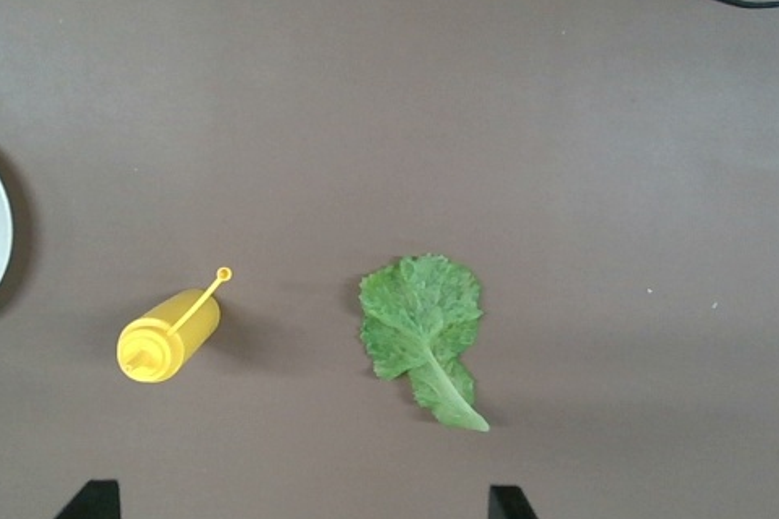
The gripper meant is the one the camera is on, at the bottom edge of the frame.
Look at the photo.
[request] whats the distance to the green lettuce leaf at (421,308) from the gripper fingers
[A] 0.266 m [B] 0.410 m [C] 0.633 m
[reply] [B]
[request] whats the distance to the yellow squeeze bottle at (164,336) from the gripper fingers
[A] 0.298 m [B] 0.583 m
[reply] [A]
